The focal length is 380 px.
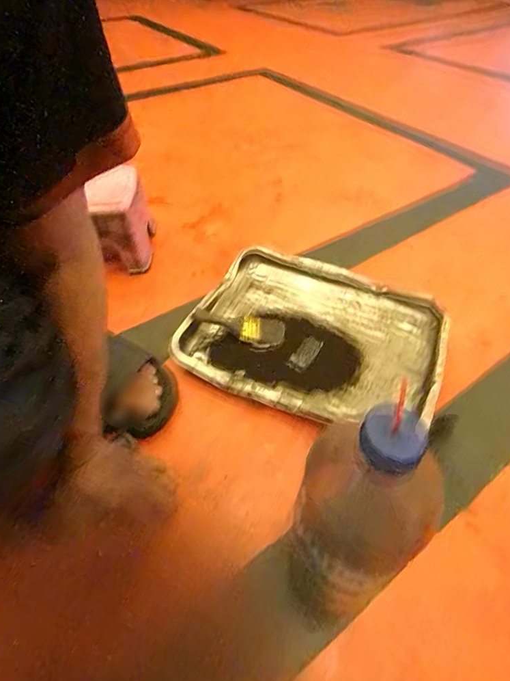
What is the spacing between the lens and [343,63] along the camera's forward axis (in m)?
1.94

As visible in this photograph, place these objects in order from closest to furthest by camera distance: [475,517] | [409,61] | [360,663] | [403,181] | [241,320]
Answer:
[360,663], [475,517], [241,320], [403,181], [409,61]

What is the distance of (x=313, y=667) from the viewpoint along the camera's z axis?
0.40 metres

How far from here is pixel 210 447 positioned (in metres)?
0.53

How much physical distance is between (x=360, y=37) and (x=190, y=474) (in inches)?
96.04

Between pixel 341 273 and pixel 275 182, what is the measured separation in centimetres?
44.0

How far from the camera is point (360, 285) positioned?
671 millimetres

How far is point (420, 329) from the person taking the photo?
0.62m

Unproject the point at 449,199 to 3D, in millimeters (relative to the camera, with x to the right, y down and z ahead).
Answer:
(555, -400, 1039)

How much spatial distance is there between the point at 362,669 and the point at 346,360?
36.1cm

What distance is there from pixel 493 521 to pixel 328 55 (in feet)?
7.77

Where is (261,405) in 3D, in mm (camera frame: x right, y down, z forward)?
(9, 93, 565)

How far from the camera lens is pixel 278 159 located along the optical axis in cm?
109.0

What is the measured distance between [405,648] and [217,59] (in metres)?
2.35

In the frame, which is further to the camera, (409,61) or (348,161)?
(409,61)

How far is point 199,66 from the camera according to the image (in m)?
1.87

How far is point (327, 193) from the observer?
978 millimetres

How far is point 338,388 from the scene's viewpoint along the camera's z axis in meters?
0.58

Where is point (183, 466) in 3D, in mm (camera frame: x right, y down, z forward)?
(-91, 160, 509)

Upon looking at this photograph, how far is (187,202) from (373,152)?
585 millimetres

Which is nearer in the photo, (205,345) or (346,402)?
(346,402)

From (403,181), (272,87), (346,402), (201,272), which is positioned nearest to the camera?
(346,402)

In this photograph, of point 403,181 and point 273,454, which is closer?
point 273,454
